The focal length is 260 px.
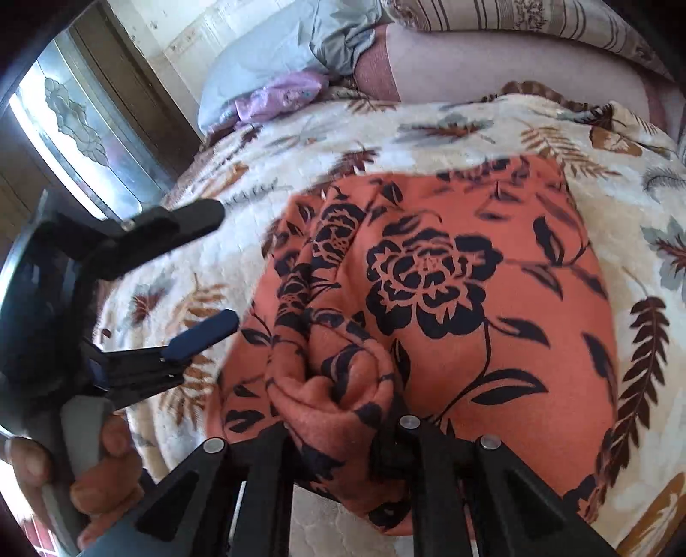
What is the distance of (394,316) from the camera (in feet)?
0.391

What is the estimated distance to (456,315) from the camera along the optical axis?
4.37 inches

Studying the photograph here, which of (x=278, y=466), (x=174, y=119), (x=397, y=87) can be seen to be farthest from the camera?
(x=174, y=119)

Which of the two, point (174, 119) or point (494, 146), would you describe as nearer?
point (494, 146)

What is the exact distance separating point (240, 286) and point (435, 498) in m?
0.228

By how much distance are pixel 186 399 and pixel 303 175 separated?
0.291 meters

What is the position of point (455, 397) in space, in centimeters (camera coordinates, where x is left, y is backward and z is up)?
(-4.4, -9.6, -3.9)

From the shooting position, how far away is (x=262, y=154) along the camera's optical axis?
0.419m

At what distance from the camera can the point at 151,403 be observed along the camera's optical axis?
0.174 m

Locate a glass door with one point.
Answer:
[72, 112]

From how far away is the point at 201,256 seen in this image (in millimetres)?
283

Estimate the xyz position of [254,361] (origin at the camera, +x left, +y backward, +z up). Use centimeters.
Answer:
(5.9, -16.2, -3.9)

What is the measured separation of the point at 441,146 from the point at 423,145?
0.078 ft

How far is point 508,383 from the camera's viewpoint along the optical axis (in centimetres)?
9.1

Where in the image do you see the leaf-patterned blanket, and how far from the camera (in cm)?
(325, 133), 39.2 cm

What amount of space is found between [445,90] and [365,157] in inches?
11.73

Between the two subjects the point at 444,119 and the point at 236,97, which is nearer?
the point at 444,119

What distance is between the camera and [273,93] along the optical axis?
421mm

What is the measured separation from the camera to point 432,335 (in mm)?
110
